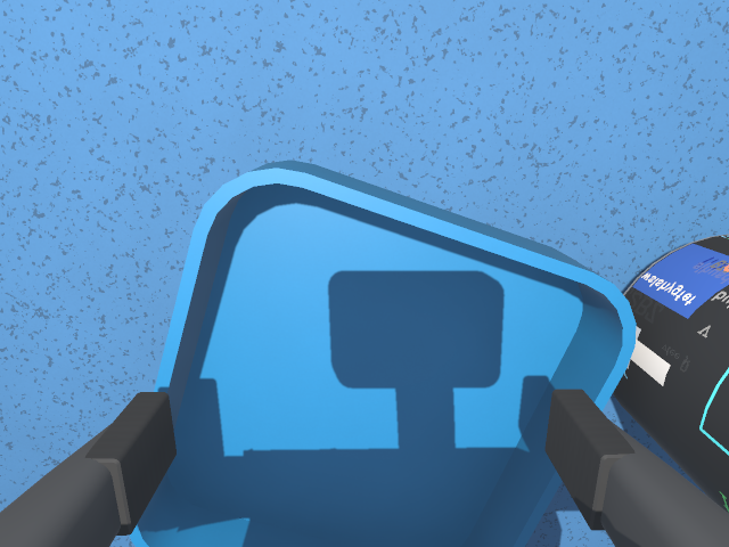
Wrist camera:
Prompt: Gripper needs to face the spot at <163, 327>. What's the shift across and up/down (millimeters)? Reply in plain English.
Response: The in-plane displacement between the gripper axis and the spot at <163, 327> amounts to 67 millimeters to the left and 11 millimeters up.

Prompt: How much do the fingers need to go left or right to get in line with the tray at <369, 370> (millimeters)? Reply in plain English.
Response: Seen from the wrist camera, the tray is offset from the fingertips by 3 millimeters to the right.

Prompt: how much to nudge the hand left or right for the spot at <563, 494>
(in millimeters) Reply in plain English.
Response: To be in line with the spot at <563, 494>, the fingertips should slide 80 millimeters to the right.

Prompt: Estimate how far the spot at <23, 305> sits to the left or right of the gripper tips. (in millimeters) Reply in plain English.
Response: The lateral shift required before the jaws line up with the spot at <23, 305> is 112 millimeters to the left.

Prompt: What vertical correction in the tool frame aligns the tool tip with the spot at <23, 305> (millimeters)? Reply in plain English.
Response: In the tool frame, the up-or-down offset from the tool line to the spot at <23, 305> is 19 millimeters up.

